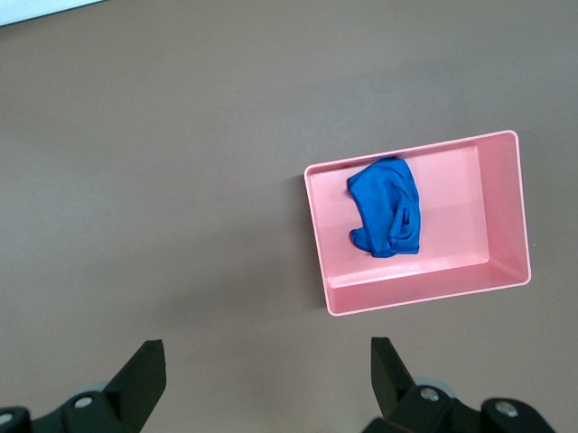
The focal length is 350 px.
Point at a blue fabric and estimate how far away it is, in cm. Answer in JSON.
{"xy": [384, 191], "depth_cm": 59.6}
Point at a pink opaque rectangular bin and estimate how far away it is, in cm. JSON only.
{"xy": [468, 178], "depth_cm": 61.8}
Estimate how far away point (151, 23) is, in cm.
59.6
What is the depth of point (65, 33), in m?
0.60
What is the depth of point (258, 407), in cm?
68.7
